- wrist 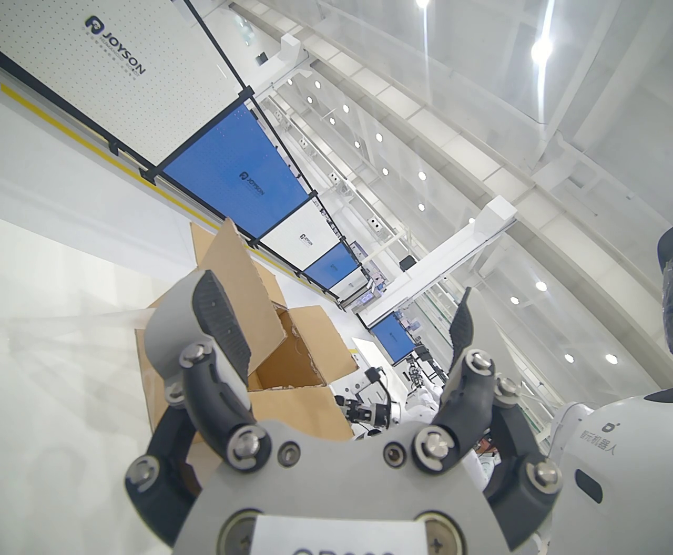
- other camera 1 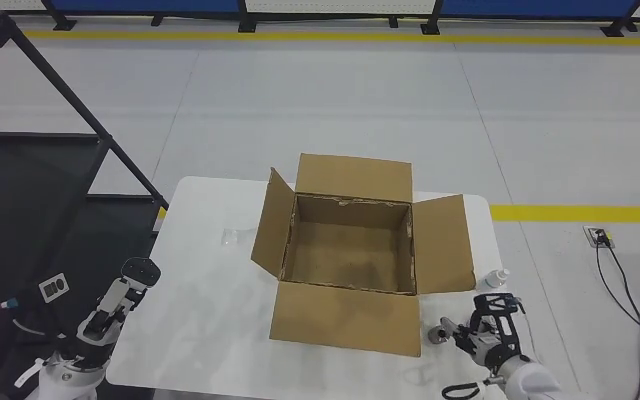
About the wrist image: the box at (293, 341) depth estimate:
0.6 m.
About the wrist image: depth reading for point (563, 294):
7.4 m.
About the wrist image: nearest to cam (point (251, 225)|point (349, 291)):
Point (251, 225).
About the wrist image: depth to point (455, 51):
7.0 m.
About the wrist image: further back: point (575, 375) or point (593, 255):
Point (575, 375).
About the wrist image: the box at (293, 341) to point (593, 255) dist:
8.8 m.
